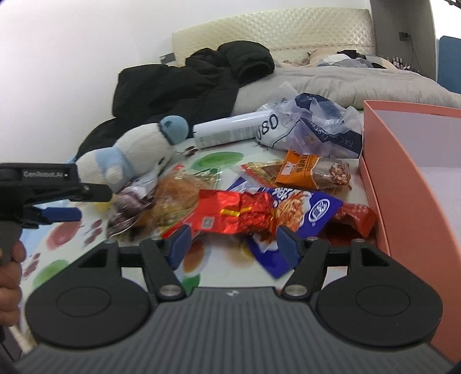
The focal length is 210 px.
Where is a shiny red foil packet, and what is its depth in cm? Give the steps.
Pixel: (223, 212)
Edges: (194, 210), (274, 214)
Apparent span = √((274 - 194)² + (214 - 210)²) = 80 px
Real span ≈ 10.0 cm
Depth = focal length · real span / apparent span = 210 · 10.0 / 80 = 26.2 cm
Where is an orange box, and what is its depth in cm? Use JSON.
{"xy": [410, 164], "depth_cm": 12.0}
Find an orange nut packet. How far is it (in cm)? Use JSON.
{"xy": [306, 172], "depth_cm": 27.8}
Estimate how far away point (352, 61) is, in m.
0.898
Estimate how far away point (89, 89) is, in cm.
123.6
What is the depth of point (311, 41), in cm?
140.6
